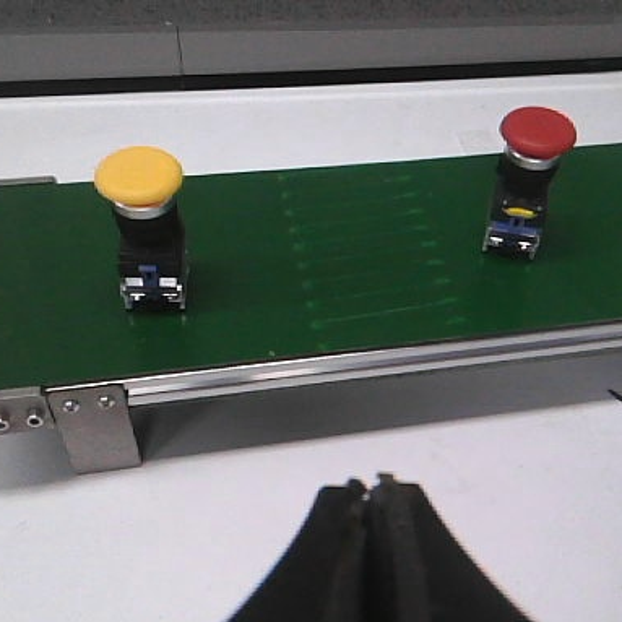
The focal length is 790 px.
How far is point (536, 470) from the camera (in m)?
0.436
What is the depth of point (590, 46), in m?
0.702
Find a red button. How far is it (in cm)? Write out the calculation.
Pixel: (541, 133)
Edges: (502, 133), (575, 133)
Size in pixels = 575 - 502 = 73 px
Real size ≈ 3.5 cm
Depth = focal length × real size / size in pixels = 790 × 3.5 / 73 = 37.9 cm
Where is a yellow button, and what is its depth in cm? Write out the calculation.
Pixel: (137, 177)
Edges: (95, 177), (182, 177)
Size in pixels = 182 - 95 = 87 px
Real size ≈ 3.6 cm
Depth = focal length × real size / size in pixels = 790 × 3.6 / 87 = 32.7 cm
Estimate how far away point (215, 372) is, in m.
0.381
